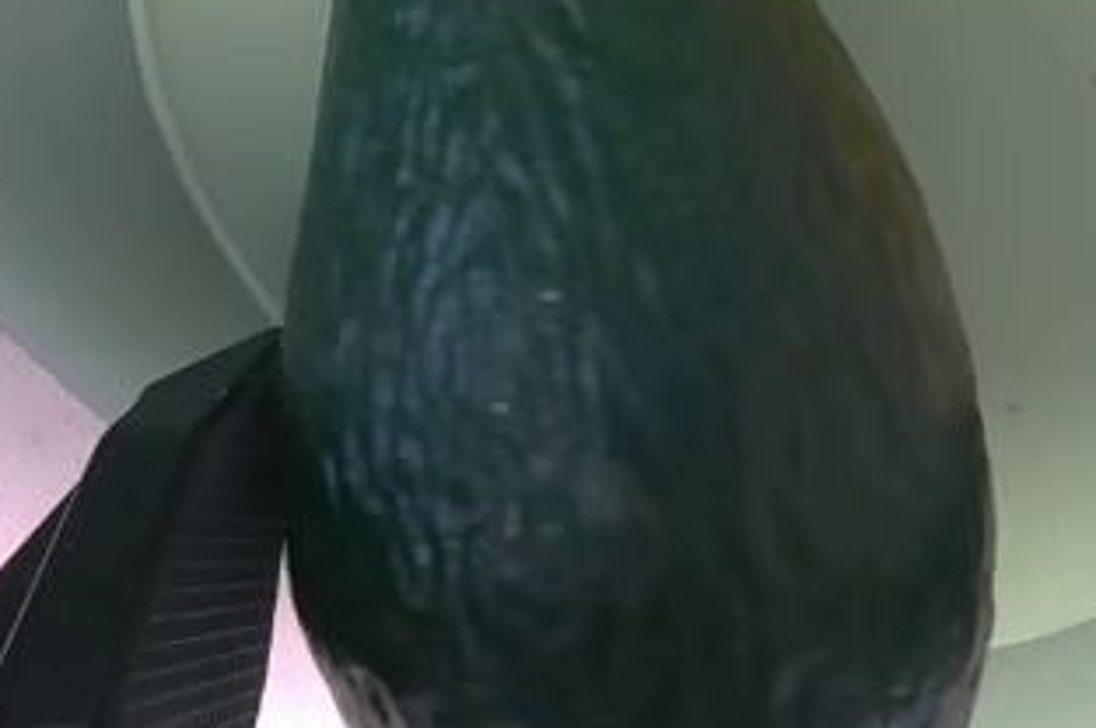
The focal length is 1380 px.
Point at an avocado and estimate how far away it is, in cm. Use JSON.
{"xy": [646, 491], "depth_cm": 9.6}
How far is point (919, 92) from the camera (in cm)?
14.6
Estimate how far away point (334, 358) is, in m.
0.106
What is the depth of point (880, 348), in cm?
10.3
